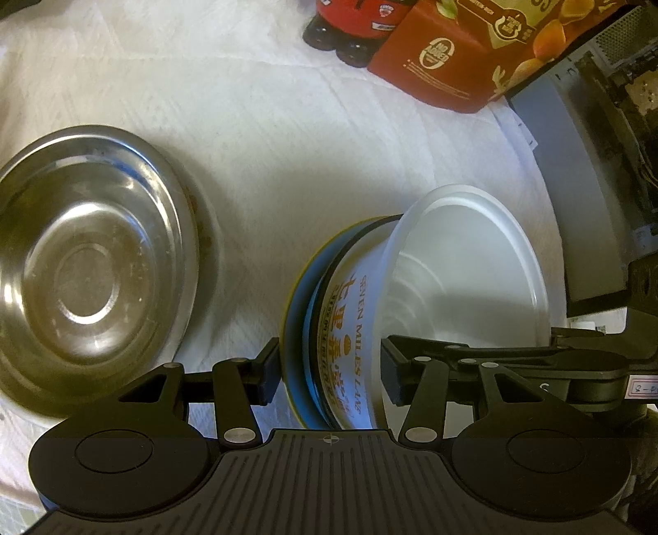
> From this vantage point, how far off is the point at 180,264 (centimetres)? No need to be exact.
I'd estimate 17 cm.
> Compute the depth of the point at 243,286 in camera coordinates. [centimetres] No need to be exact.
I'd estimate 21 cm.
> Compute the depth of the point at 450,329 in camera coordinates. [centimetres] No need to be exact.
Roughly 20 cm.
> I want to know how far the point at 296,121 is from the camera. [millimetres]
Somewhere near 253 mm.
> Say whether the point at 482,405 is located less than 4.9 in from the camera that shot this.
Yes
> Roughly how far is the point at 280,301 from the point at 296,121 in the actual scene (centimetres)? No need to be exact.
The distance is about 16 cm.
